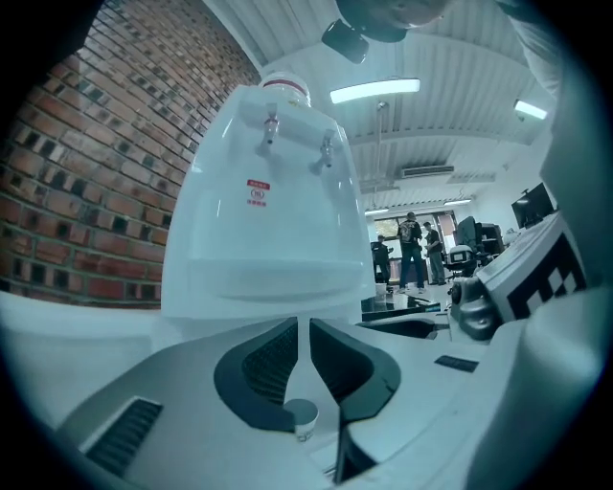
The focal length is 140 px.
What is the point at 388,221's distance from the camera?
151.30 inches

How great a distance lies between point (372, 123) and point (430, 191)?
2.58m

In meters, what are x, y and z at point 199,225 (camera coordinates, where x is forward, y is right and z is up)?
(0.136, -0.117, 0.018)

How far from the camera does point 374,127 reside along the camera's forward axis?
76.74 inches

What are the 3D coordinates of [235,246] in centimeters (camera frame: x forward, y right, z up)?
(15.7, -8.3, -0.6)

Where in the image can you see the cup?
[301,417]

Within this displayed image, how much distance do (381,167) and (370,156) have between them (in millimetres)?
451

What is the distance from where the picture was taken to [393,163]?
263.1 cm

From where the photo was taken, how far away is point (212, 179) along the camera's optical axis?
0.16 meters

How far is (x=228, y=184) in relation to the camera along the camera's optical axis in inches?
6.82

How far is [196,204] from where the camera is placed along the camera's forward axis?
0.14 m

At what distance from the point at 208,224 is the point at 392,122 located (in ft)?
9.84

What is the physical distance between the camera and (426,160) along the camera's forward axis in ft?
7.91

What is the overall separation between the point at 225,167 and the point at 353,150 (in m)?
2.93

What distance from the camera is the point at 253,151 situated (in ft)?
0.70
